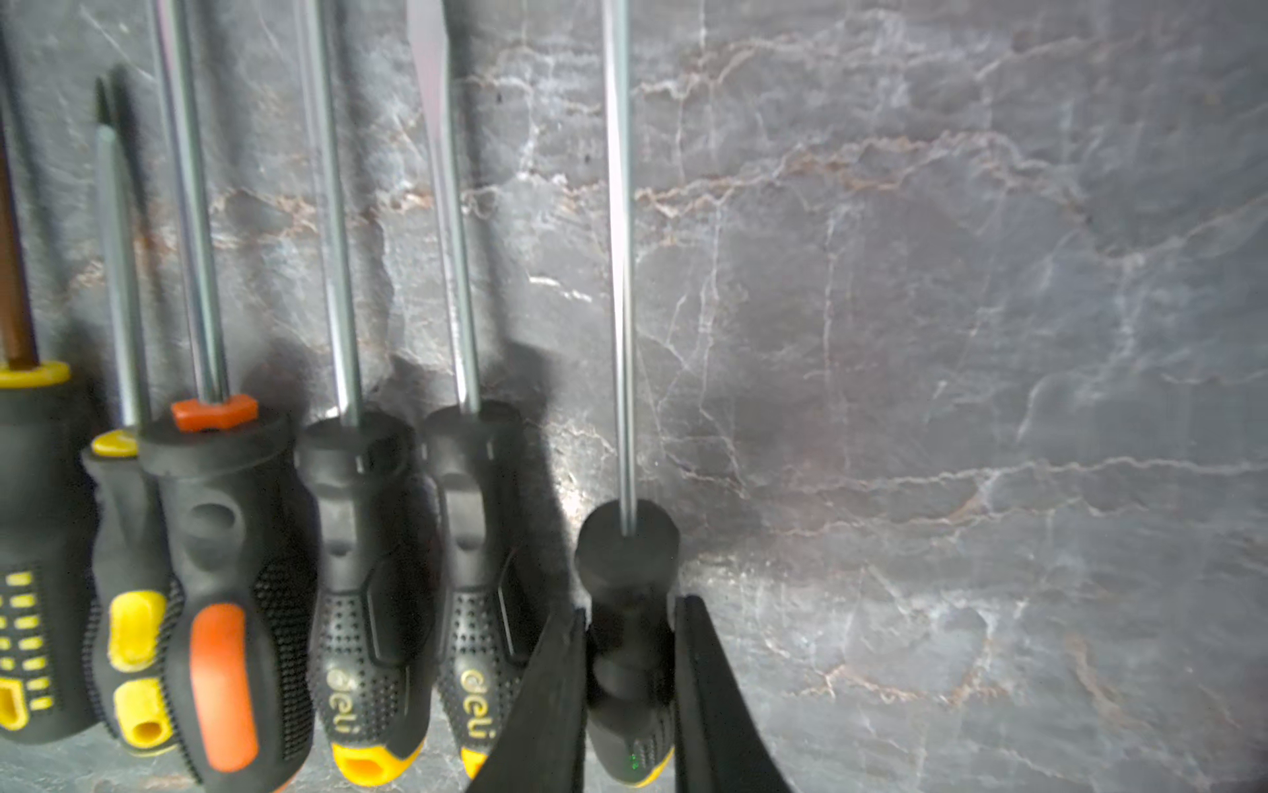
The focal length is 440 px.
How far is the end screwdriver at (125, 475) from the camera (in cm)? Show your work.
Real size: about 14.3 cm
Edges: (118, 129), (131, 751)
Apparent size = sqrt((131 - 118)^2 + (751 - 129)^2) = 622 px
Depth = focal length * real size / apparent size = 440 * 14.3 / 622 = 10.1 cm
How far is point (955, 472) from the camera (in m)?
0.095
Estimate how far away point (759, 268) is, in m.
0.089
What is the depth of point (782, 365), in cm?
9.3
